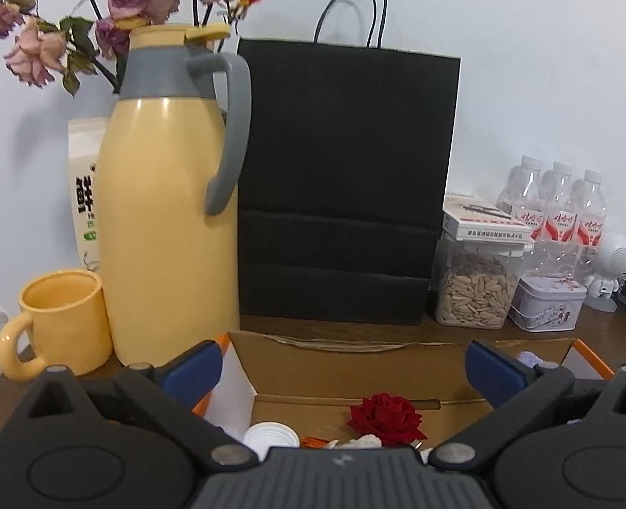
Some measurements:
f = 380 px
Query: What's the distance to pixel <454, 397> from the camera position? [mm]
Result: That's 325 millimetres.
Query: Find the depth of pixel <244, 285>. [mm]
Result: Somewhere near 467 millimetres.
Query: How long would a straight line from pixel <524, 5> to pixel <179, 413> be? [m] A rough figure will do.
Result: 0.64 metres
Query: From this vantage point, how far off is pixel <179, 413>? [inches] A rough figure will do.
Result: About 3 inches from the camera.
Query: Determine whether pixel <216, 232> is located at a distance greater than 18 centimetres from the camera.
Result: Yes.
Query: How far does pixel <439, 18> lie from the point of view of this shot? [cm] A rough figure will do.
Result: It's about 45 centimetres away.
